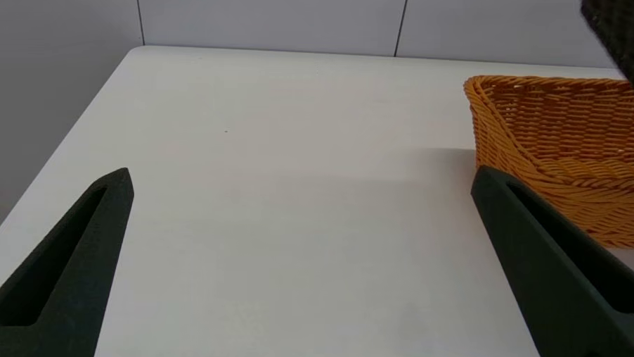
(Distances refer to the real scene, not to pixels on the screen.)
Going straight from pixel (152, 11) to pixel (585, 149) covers 60.6 centimetres.
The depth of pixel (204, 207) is 41.8 centimetres.
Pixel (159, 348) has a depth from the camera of 30.1 centimetres.
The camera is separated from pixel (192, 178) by 45.0 centimetres.
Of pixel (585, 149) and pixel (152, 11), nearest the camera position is pixel (585, 149).
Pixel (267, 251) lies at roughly 38.6 centimetres from the camera.
